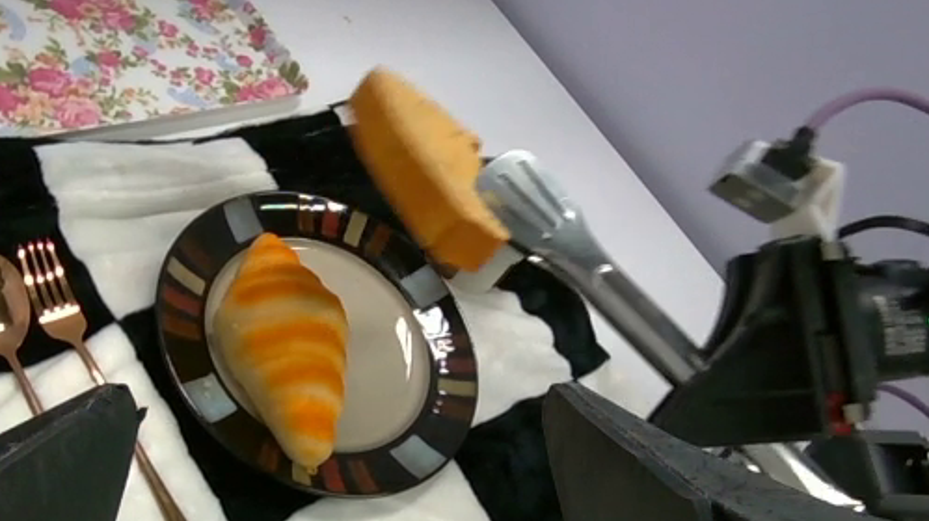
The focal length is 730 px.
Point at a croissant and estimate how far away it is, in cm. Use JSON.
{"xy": [278, 319], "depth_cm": 41.6}
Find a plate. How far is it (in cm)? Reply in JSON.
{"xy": [410, 356], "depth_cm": 50.6}
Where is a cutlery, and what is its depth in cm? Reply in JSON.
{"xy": [58, 313], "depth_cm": 40.6}
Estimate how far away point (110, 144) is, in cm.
47.9
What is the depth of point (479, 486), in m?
0.480
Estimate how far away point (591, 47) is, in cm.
87.7
